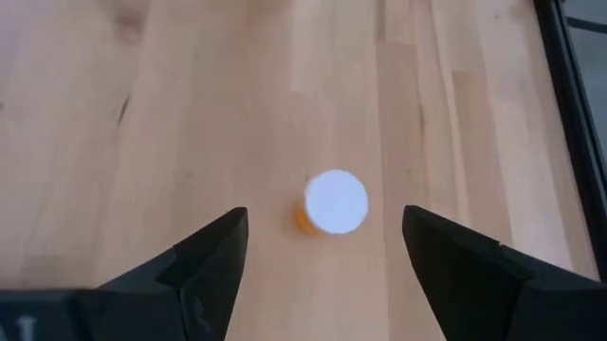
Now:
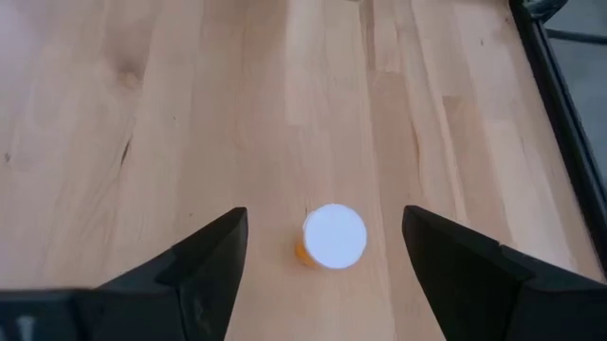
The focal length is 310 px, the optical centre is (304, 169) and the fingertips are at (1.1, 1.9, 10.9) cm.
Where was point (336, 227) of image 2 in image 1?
[338, 193]
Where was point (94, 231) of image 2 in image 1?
[91, 187]
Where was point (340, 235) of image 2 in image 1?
[343, 200]
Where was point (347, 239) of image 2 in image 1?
[350, 205]
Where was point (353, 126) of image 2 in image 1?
[358, 96]
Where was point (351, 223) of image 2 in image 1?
[353, 189]
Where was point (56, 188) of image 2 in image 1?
[52, 142]
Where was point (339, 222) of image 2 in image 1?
[341, 187]
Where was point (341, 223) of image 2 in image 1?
[344, 188]
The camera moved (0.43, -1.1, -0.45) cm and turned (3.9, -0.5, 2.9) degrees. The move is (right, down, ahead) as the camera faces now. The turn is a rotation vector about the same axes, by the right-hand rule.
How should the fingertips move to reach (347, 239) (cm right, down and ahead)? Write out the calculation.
Match in image 1: (350, 205)
Lens distortion: small
With the camera's turn undone = (350, 205) rotated by (-3.9, 0.5, -2.9) degrees = (356, 224)
Disparity in y = 224 - 239 = -15 px
Pixels from centre = 224 - 169 = 55 px
Depth = (focal length · move down - pixels from centre · move ahead) / disparity = (310 · (-1.1) - 55 · (-0.45)) / (-15) = (-341 - (-24.75)) / (-15) = -316.25 / (-15) = 21.1 cm
Right of the camera = (x - centre x) · depth / focal length = (347 - 304) · 21.1 / 310 = 2.9 cm
Down from the camera = (y - centre y) · depth / focal length = (239 - 169) · 21.1 / 310 = 4.8 cm
From the fingertips = (right, down, depth) - fingertips = (2.9, 4.8, 21.1) - (1.1, 1.9, 10.9) = (1.8, 2.9, 10.2) cm
Between the fingers? no
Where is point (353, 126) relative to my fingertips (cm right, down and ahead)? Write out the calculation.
Match in image 1: (358, 96)
Lens distortion: small
With the camera's turn undone = (358, 96) rotated by (-3.9, 0.5, -2.9) degrees = (357, 115)
Disparity in y = 115 - 126 = -11 px
Pixels from centre = 115 - 169 = -54 px
Depth = (focal length · move down - pixels from centre · move ahead) / disparity = (310 · (-1.1) - (-54) · (-0.45)) / (-11) = (-341 - 24.3) / (-11) = -365.3 / (-11) = 33.2 cm
Right of the camera = (x - centre x) · depth / focal length = (353 - 304) · 33.2 / 310 = 5.2 cm
Down from the camera = (y - centre y) · depth / focal length = (126 - 169) · 33.2 / 310 = -4.6 cm
From the fingertips = (right, down, depth) - fingertips = (5.2, -4.6, 33.2) - (1.1, 1.9, 10.9) = (4.1, -6.5, 22.3) cm
Between the fingers? no
